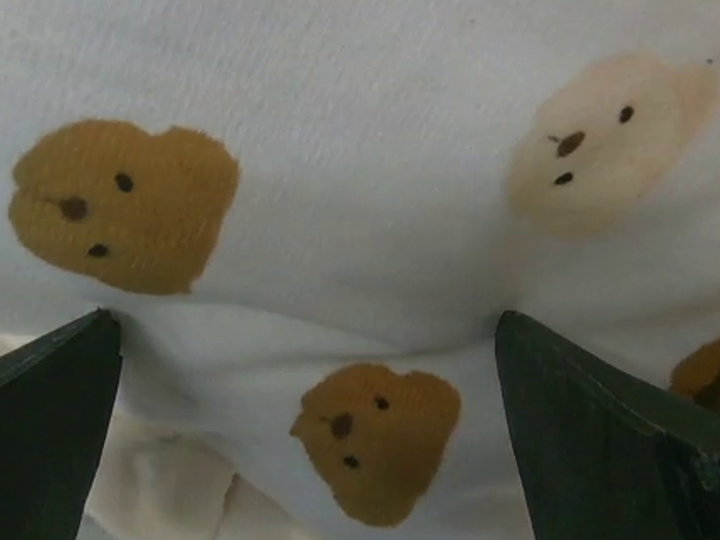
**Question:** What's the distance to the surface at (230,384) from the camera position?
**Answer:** ~14.5 centimetres

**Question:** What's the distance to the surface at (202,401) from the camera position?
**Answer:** ~14.8 centimetres

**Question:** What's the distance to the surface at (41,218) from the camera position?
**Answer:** ~12.3 centimetres

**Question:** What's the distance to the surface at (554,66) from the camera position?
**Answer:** ~12.2 centimetres

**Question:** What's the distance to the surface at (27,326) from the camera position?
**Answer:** ~14.1 centimetres

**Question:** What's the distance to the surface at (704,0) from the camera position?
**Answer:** ~12.4 centimetres

